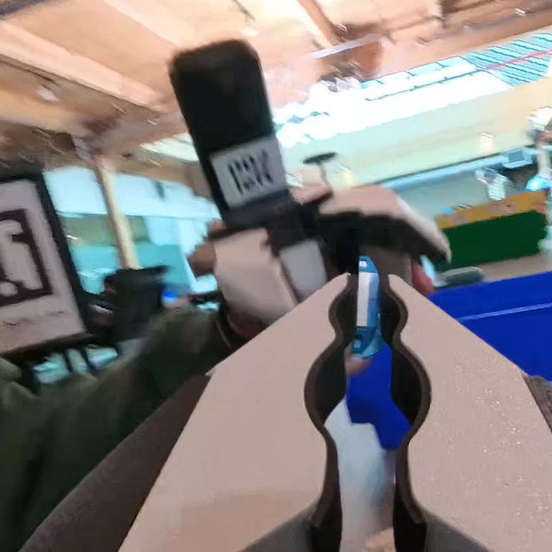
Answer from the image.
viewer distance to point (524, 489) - 2.6 inches.
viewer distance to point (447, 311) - 22.0 inches.
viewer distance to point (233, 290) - 7.9 inches.
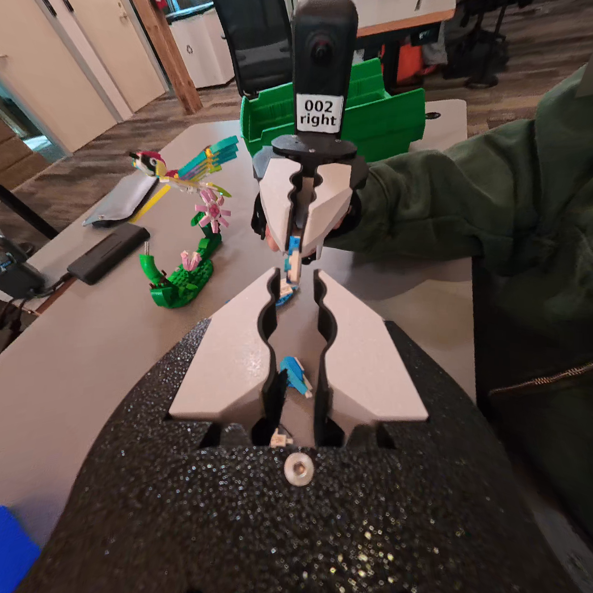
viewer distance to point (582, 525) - 8.1 inches.
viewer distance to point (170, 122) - 123.4 inches.
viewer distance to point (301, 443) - 8.6 inches.
